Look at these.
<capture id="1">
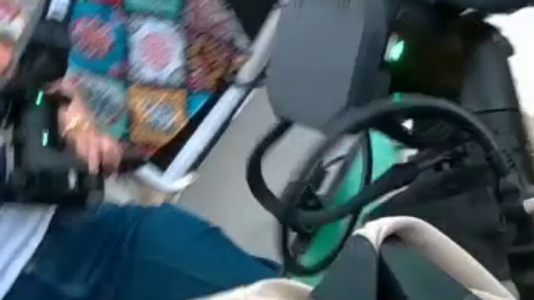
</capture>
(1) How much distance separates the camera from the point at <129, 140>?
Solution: 2476 mm
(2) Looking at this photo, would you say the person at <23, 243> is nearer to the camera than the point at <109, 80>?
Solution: yes
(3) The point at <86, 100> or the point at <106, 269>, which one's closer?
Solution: the point at <106, 269>
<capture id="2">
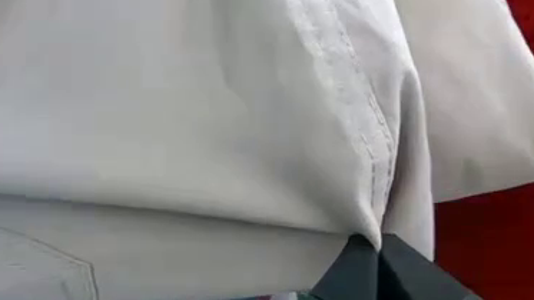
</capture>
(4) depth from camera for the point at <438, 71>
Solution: 125 mm
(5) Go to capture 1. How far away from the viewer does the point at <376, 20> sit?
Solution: 179 mm
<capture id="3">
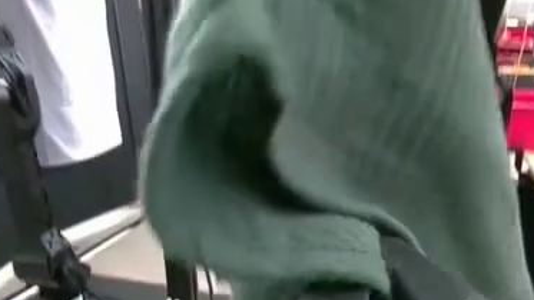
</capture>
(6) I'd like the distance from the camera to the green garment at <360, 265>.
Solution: 85 mm
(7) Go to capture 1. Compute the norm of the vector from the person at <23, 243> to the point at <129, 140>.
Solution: 1781 mm
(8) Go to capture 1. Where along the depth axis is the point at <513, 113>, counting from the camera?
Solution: 206 mm
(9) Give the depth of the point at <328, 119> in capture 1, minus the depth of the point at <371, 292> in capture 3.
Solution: 111 mm
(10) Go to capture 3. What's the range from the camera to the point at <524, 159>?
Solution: 1874 mm
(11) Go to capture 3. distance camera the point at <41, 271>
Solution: 790 mm
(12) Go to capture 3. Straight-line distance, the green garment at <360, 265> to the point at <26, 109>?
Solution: 785 mm
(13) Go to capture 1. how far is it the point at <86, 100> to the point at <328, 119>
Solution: 2298 mm
